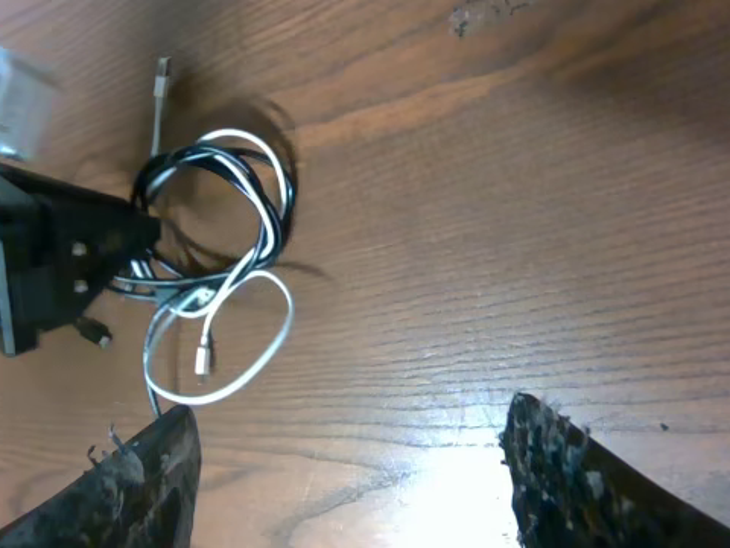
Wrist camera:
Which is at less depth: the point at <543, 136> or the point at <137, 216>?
The point at <543, 136>.
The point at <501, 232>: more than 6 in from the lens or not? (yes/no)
Yes.
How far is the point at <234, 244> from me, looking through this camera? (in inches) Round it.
Around 12 in.
